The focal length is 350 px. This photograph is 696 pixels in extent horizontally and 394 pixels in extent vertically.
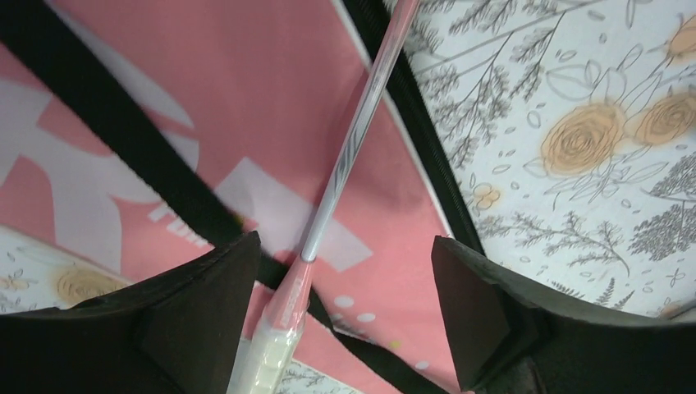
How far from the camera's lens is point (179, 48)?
0.394 feet

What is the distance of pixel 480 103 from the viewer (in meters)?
0.155

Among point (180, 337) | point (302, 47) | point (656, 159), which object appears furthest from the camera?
point (656, 159)

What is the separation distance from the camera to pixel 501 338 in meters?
0.082

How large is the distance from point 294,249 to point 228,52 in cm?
9.3

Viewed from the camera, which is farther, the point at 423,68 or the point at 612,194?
the point at 612,194

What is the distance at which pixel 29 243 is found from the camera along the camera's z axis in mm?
182

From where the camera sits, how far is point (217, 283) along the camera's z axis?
0.345 ft

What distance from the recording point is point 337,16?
0.386 feet

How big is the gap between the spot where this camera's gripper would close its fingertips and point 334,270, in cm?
4.7

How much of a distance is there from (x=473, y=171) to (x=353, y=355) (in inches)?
5.89

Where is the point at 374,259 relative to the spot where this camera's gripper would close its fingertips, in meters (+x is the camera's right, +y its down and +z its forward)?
(0.015, 0.013, 0.039)

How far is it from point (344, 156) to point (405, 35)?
1.98 inches

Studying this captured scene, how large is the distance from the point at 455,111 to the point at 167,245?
14.8 cm

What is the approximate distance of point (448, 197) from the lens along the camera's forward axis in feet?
0.565

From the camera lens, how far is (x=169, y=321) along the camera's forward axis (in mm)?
77

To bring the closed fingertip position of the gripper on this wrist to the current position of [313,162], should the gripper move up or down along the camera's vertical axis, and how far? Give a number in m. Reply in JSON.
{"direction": "up", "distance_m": 0.035}

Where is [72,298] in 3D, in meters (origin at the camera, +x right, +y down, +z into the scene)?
(-0.166, 0.059, 0.209)

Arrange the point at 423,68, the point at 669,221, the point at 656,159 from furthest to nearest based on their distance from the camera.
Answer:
1. the point at 669,221
2. the point at 656,159
3. the point at 423,68

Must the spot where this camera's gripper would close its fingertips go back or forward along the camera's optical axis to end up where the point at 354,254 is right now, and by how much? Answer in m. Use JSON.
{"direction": "forward", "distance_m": 0.036}

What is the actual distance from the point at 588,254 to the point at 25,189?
299 millimetres

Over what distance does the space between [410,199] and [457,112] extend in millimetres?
45

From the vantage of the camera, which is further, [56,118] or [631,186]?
[631,186]

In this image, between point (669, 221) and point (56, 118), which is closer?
point (56, 118)

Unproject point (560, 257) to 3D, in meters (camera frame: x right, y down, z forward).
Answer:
(0.133, 0.036, 0.221)

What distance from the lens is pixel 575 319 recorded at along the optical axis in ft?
0.199

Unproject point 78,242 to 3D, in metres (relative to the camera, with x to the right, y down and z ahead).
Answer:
(-0.129, 0.020, 0.165)
